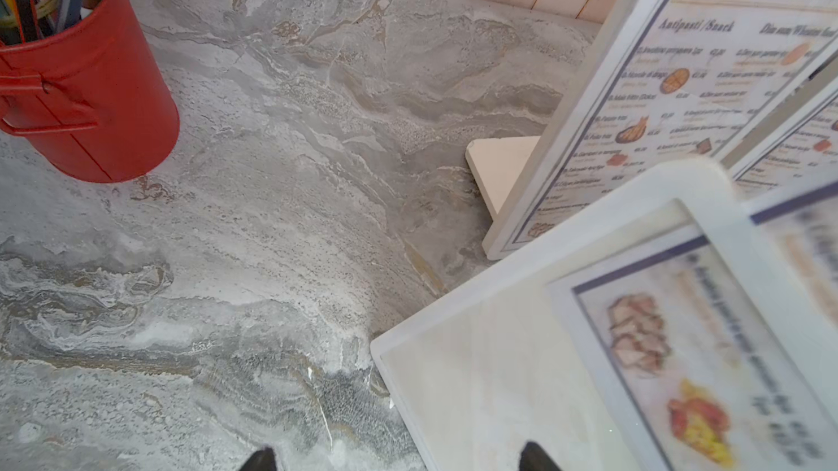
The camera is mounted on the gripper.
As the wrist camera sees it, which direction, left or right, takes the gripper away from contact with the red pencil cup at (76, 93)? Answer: right
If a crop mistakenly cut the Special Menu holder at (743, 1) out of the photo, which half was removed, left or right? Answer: right
